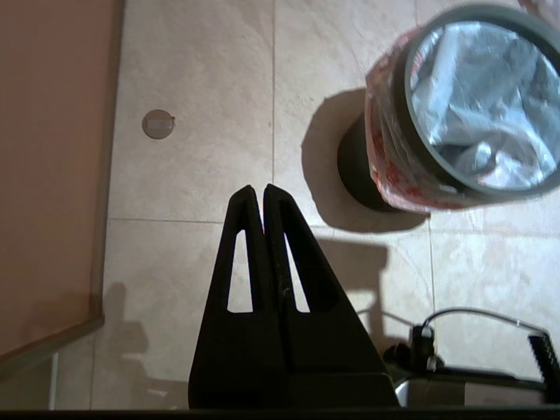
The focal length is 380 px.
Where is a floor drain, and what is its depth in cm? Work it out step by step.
Position in the image: (158, 123)
Edge pixels: (142, 124), (174, 124)
Size in the image = 174 - 142 = 32 px
Real size ≈ 6.0 cm
Distance = focal length · real size / size in the image = 380 · 6.0 / 32 = 71.2 cm
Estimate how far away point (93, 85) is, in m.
0.61
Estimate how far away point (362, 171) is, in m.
0.63
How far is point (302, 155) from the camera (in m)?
0.73
